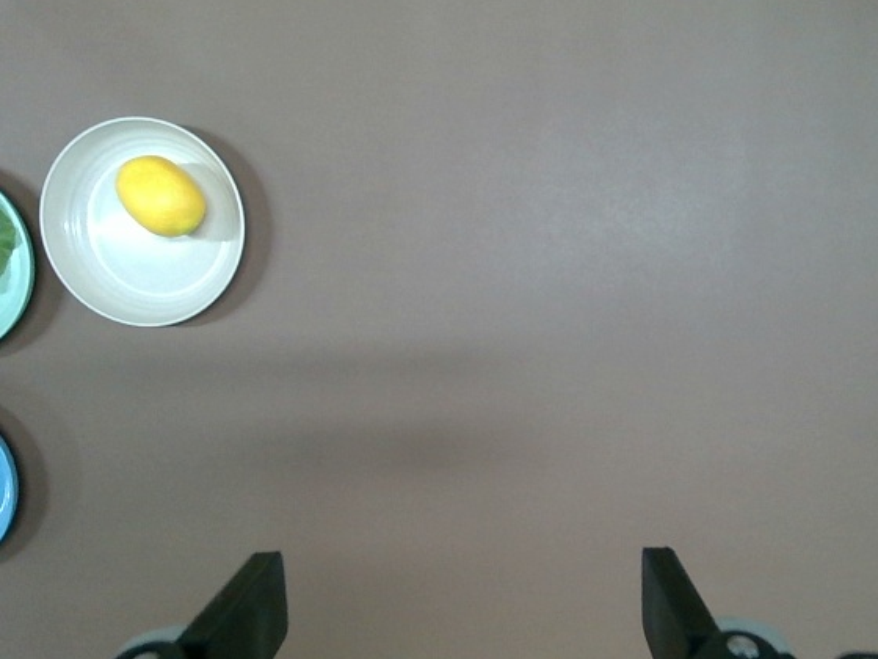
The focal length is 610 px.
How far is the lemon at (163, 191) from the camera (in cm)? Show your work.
Physical size: about 6.2 cm
Edges: (135, 220), (184, 171)
Size in the image = sqrt((184 - 135)^2 + (220 - 171)^2) = 69 px
Depth = focal length * physical size / size in the image = 610 * 6.2 / 69 = 54.8 cm
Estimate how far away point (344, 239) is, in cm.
59.8
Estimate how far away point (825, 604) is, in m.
0.62
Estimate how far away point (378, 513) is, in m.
0.63
